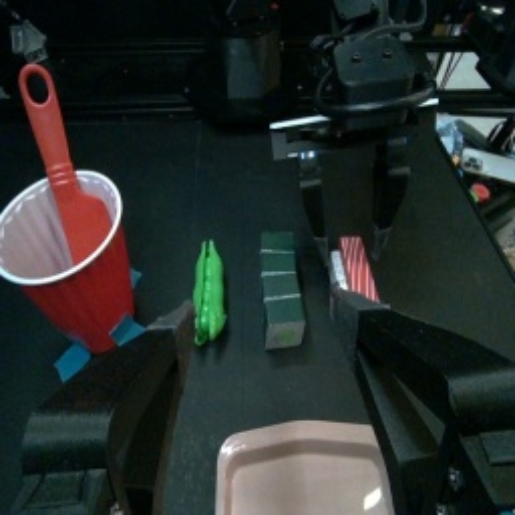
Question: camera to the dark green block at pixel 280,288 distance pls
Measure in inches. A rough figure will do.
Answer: 13 inches

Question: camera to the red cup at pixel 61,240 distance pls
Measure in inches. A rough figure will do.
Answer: 13 inches

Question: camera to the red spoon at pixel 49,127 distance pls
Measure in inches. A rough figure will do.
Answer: 11 inches

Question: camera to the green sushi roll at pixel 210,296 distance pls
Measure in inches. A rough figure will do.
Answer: 14 inches

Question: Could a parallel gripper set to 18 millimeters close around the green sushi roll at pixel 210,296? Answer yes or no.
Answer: No

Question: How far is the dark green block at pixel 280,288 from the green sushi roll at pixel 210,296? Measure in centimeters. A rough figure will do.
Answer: 8 centimeters

